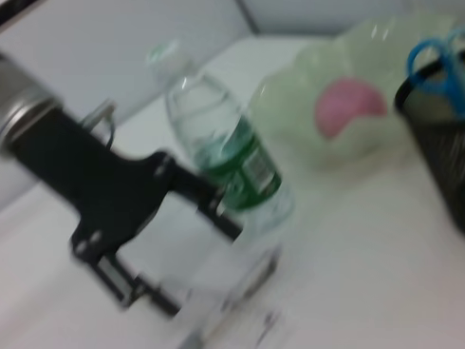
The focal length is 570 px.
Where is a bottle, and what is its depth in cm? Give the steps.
Position in the image: (214, 134)
Opposite edges: (158, 47), (278, 226)
Span in the image = √((278 - 158)² + (226 - 47)²) = 216 px
Physical span ≈ 17.9 cm
Depth = focal length · physical span / span in the image = 570 · 17.9 / 216 = 47.2 cm
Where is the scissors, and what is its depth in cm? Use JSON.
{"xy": [461, 87], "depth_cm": 34.5}
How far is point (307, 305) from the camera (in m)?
0.393
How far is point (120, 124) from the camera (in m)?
0.906
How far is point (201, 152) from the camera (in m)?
0.449
